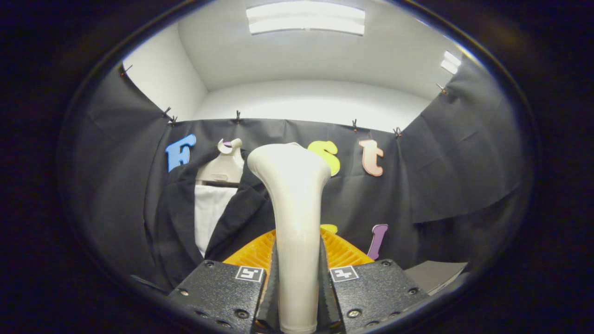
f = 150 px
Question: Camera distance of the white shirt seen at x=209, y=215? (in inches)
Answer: Relative to the camera, the white shirt seen at x=209, y=215 sits at a depth of 10.0 inches.

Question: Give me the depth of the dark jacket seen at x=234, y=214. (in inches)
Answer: The dark jacket seen at x=234, y=214 lies at roughly 9.6 inches from the camera.

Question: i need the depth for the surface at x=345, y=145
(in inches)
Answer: Along the camera's viewing axis, the surface at x=345, y=145 is 35.4 inches out.

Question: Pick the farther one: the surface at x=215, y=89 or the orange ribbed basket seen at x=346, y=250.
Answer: Of the surface at x=215, y=89 and the orange ribbed basket seen at x=346, y=250, the more distant from the viewpoint is the surface at x=215, y=89.

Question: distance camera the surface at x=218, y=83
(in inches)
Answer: The surface at x=218, y=83 has a depth from the camera of 59.6 inches.

